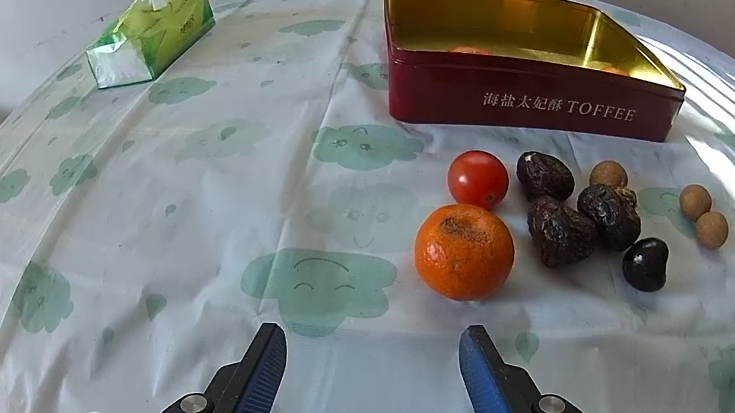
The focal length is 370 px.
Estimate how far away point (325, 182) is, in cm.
20.2
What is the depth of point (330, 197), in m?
0.196
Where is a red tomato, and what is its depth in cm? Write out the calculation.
Location: (478, 178)
Edge pixels: (448, 172), (508, 185)
Apparent size = sqrt((508 - 448)**2 + (185 - 172)**2) = 61 px
True size ~ 3.1 cm
Depth = focal length * true size / apparent size = 370 * 3.1 / 61 = 18.8 cm
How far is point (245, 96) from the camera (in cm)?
26.4
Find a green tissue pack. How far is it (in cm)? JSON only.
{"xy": [169, 17], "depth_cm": 30.1}
